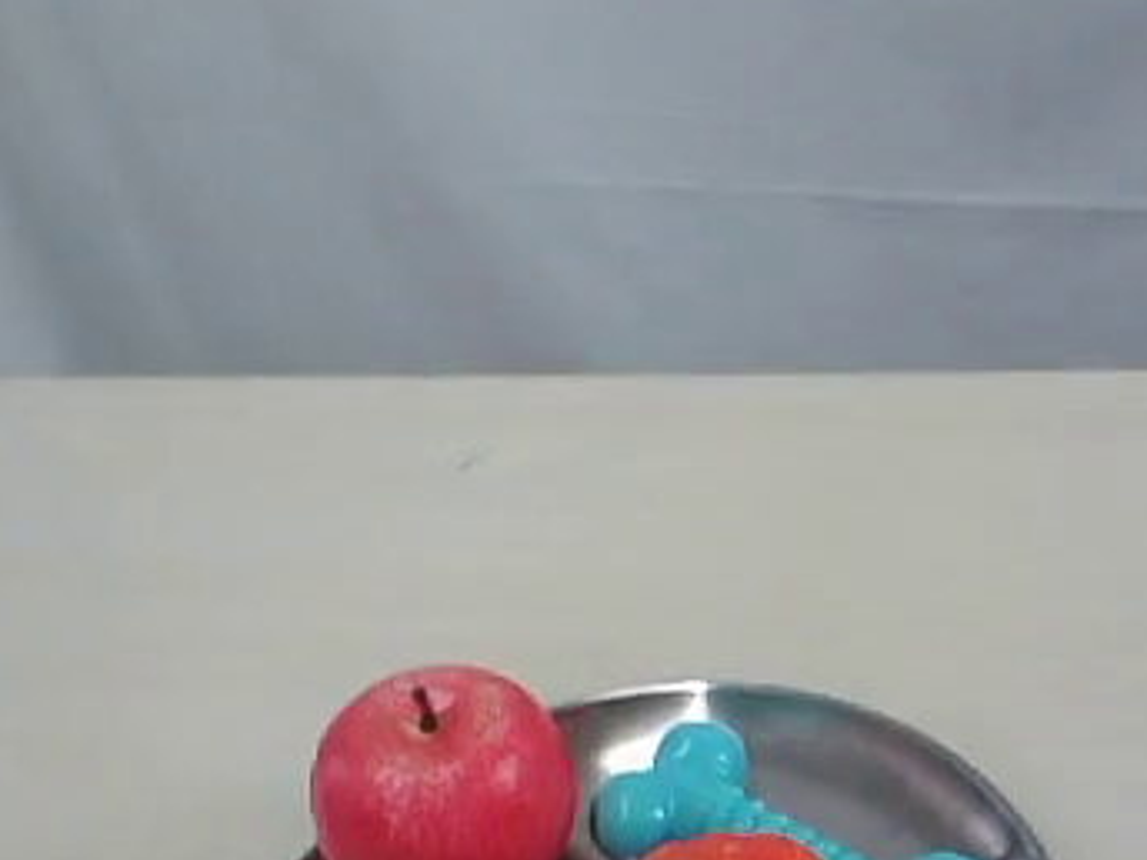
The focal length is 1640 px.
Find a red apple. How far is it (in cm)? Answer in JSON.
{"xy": [445, 768], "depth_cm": 48.8}
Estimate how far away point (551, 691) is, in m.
0.614
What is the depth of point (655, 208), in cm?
111.8
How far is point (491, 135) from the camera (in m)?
1.100
